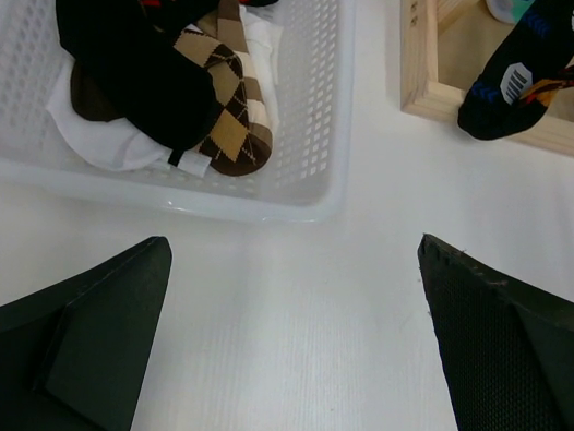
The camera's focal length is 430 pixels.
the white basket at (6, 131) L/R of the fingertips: Left.
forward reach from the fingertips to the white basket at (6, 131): 0.141 m.
